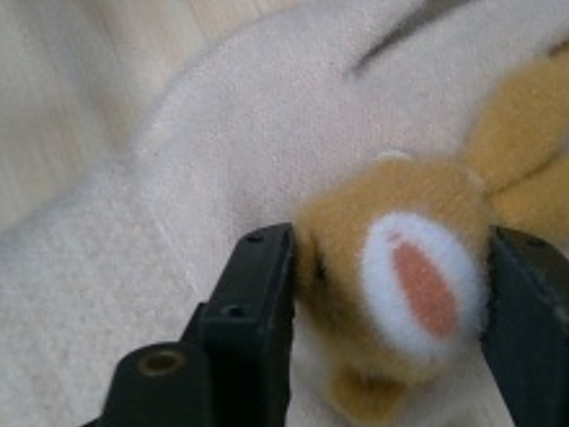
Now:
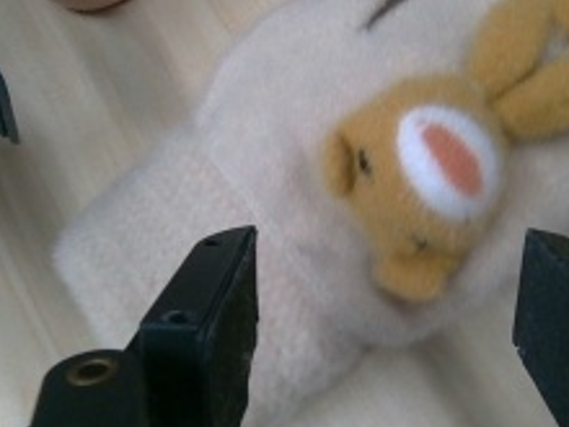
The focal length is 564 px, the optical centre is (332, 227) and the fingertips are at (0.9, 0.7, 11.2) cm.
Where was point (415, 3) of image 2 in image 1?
[418, 47]
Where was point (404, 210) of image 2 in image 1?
[362, 338]
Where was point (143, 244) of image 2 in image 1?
[58, 306]
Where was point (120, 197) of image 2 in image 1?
[34, 240]
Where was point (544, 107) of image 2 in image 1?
[554, 214]
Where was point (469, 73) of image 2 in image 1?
[470, 158]
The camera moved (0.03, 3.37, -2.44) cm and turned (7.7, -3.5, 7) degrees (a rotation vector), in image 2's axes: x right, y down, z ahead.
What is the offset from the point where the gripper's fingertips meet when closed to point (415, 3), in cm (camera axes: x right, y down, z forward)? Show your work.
Same point in image 1: (418, 47)
Lens distortion: small
With the camera's turn undone = (418, 47) rotated by (-7.7, 3.5, -7) degrees = (432, 115)
Parallax in y = 115 - 3 = 112 px
Pixels from centre = 115 - 227 = -112 px
Depth = (focal length × move down - pixels from centre × move ahead) / parallax = (564 × 3.37 - (-112) × (-2.44)) / 112 = (1900.68 - 273.28) / 112 = 1627.4 / 112 = 14.5 cm
Right of the camera = (x - centre x) × depth / focal length = (415 - 332) × 14.5 / 564 = 2.1 cm
Down from the camera = (y - centre y) × depth / focal length = (3 - 227) × 14.5 / 564 = -5.8 cm
Offset = (right, down, depth) - fingertips = (2.1, -5.8, 14.5) - (0.9, 0.7, 11.2) = (1.2, -6.5, 3.3) cm
Between the fingers? no
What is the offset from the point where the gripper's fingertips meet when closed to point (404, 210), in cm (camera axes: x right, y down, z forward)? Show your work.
Same point in image 1: (362, 338)
Lens distortion: small
With the camera's turn undone = (362, 338) rotated by (-7.7, 3.5, -7) degrees = (417, 413)
Parallax in y = 413 - 210 = 203 px
Pixels from centre = 413 - 227 = 186 px
Depth = (focal length × move down - pixels from centre × move ahead) / parallax = (564 × 3.37 - 186 × (-2.44)) / 203 = (1900.68 - (-453.84)) / 203 = 2354.52 / 203 = 11.6 cm
Right of the camera = (x - centre x) × depth / focal length = (404 - 332) × 11.6 / 564 = 1.5 cm
Down from the camera = (y - centre y) × depth / focal length = (210 - 227) × 11.6 / 564 = -0.3 cm
Offset = (right, down, depth) - fingertips = (1.5, -0.3, 11.6) - (0.9, 0.7, 11.2) = (0.6, -1.0, 0.4) cm
Between the fingers? maybe
